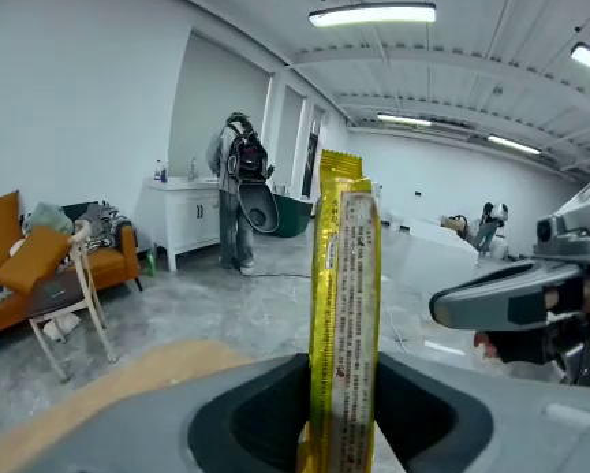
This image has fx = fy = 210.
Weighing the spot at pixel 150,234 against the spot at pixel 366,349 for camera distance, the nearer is the spot at pixel 366,349.
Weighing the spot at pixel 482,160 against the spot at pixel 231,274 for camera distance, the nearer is the spot at pixel 231,274.
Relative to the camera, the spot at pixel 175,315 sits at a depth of 1.32 m.
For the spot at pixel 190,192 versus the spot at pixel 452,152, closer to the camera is the spot at pixel 190,192.
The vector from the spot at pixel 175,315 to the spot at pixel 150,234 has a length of 1.11 m.
